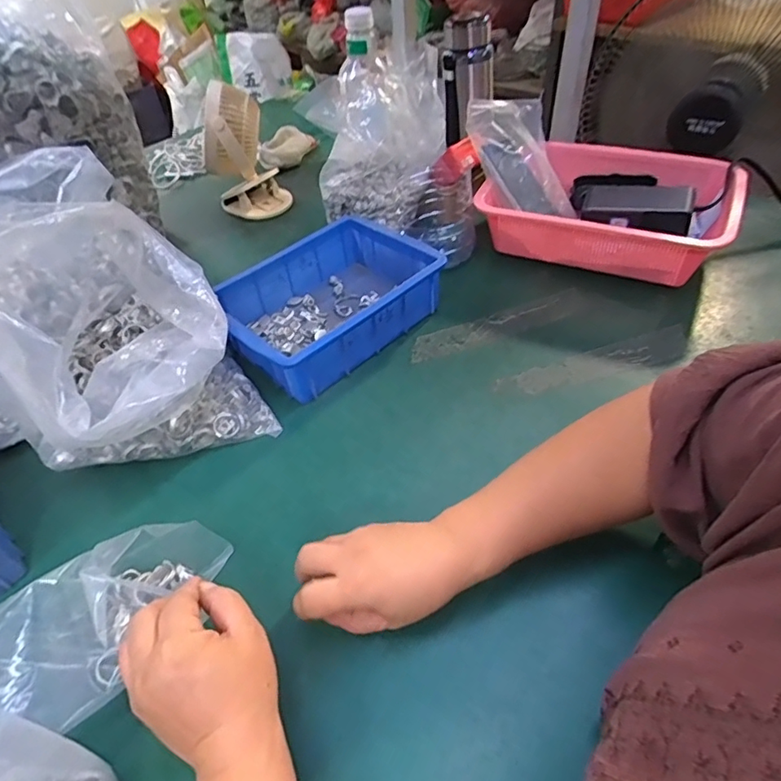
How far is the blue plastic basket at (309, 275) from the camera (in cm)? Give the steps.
Edges: (251, 362), (419, 240)
Physical size ≈ 25.0 cm
Size in pixels = sqrt((419 - 251)^2 + (362 - 240)^2) = 208 px
Focal length ≈ 520 px
Distance = focal length * physical size / size in pixels = 520 * 25.0 / 208 = 62.5 cm
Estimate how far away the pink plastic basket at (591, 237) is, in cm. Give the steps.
Edges: (475, 193), (741, 226)
Physical size ≈ 36.0 cm
Size in pixels = sqrt((741 - 475)^2 + (226 - 193)^2) = 268 px
Distance = focal length * physical size / size in pixels = 520 * 36.0 / 268 = 69.9 cm
